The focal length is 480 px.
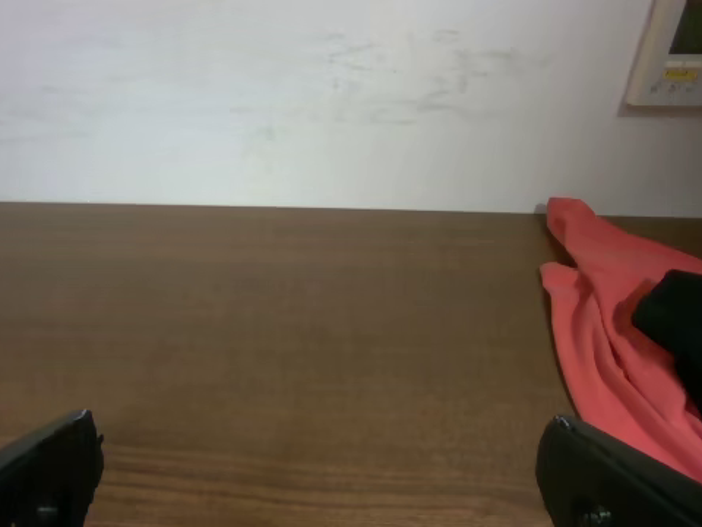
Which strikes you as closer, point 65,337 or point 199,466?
point 199,466

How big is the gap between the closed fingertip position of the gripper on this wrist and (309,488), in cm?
20.5

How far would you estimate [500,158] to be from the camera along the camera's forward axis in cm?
59.2

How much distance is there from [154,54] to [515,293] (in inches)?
18.61

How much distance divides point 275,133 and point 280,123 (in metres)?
0.014

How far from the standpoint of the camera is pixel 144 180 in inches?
23.78

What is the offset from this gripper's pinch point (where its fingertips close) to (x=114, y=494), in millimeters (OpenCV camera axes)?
(-129, 98, 168)

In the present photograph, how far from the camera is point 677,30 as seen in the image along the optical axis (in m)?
0.509

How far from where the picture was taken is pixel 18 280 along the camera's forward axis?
451 mm

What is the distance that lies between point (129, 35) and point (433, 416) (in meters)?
0.512

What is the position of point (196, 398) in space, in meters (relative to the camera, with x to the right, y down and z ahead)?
(-0.110, 0.096, 0.330)

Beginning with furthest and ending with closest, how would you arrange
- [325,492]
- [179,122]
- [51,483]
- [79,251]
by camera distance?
[179,122] → [79,251] → [325,492] → [51,483]

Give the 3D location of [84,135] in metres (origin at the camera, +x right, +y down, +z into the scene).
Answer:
(-0.336, -0.161, 0.572)

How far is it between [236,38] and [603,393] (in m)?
0.494

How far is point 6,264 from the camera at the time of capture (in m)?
0.477

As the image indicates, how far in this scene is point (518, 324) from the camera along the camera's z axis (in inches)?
16.74

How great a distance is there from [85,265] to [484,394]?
0.409 metres

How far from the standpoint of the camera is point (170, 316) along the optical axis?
412 mm

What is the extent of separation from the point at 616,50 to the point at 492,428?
1.446 feet

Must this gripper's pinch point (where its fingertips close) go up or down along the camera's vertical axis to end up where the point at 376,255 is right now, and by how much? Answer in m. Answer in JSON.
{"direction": "up", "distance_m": 0.043}

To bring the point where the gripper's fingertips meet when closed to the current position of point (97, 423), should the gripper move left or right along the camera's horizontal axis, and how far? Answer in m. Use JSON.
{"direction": "left", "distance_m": 0.163}

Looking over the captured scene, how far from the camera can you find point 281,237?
0.550 m

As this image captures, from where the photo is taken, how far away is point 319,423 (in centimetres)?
31.7

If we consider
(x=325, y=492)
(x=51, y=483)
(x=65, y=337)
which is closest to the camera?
(x=51, y=483)

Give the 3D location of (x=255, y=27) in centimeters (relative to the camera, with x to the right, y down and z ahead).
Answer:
(-10.6, -26.2, 51.7)

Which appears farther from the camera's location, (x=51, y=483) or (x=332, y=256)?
(x=332, y=256)

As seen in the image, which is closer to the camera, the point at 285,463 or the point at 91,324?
the point at 285,463
